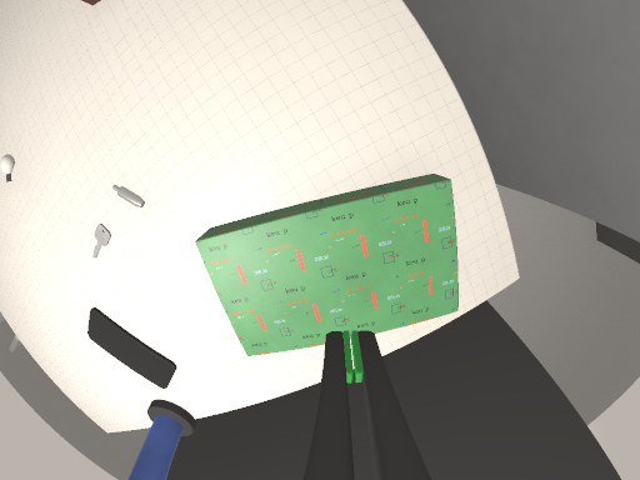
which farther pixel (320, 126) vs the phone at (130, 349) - the phone at (130, 349)
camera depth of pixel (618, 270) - 107.5 centimeters
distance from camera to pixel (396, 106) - 22.8 centimeters
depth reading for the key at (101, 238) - 26.7 centimeters
